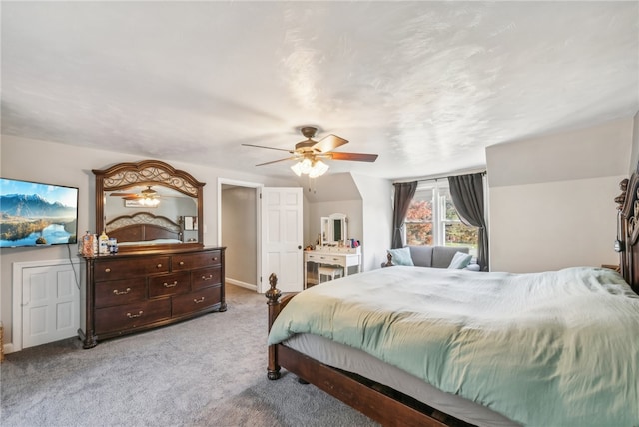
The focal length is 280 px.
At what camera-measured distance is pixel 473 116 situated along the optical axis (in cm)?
247

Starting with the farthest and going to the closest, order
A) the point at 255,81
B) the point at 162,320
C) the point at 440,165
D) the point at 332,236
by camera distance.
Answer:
the point at 332,236 > the point at 440,165 > the point at 162,320 > the point at 255,81

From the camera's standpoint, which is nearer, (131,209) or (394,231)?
(131,209)

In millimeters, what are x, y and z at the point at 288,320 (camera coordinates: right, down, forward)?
(-251, 851, 2215)

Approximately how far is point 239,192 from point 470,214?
452 cm

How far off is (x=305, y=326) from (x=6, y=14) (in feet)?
7.54

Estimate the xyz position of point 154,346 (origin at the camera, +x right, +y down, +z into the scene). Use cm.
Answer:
(-180, 145, 303)

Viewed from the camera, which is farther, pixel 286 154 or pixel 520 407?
pixel 286 154

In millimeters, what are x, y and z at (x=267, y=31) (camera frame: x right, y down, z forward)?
(-253, -876, 1340)

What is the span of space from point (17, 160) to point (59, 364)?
7.09ft

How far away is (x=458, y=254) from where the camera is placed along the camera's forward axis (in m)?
4.67

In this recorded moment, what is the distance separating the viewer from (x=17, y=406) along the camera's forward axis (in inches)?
80.4

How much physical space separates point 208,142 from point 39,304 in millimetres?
2581

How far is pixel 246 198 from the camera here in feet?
18.9

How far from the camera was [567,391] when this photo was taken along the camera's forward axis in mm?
1154

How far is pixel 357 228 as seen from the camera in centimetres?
552

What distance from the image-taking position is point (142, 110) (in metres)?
2.29

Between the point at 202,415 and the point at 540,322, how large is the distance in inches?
86.4

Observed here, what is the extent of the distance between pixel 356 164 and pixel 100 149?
3462 millimetres

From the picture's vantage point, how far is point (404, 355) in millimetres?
1558

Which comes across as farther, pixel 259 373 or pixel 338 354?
pixel 259 373

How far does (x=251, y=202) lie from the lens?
18.5 feet

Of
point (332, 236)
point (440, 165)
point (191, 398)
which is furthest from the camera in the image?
point (332, 236)
